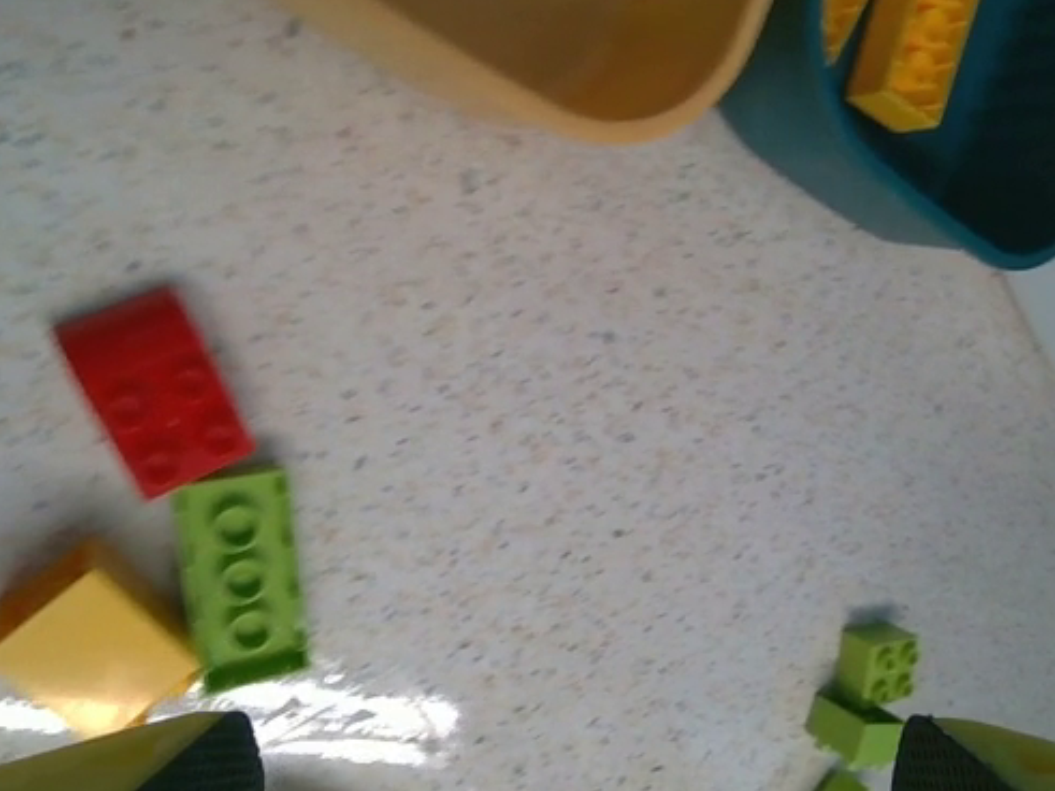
### For someone standing in front of the camera and facing it, is the red studded brick at <155, 387> to their left or right?
a: right b: left
a: right

### Suppose the arm on whichever side of the frame is closer handles the green brick at <239, 577>. Is that the left-side arm?
a: no b: yes
b: yes

### Turn the image upside down: which of the green brick at <239, 577> or the red studded brick at <155, 387> would now appear lower?
a: the green brick b: the red studded brick
b: the red studded brick

### After rotating the image 180 degrees, would the green brick at <239, 577> be shown higher than the red studded brick at <155, 387>?
a: no b: yes
b: yes

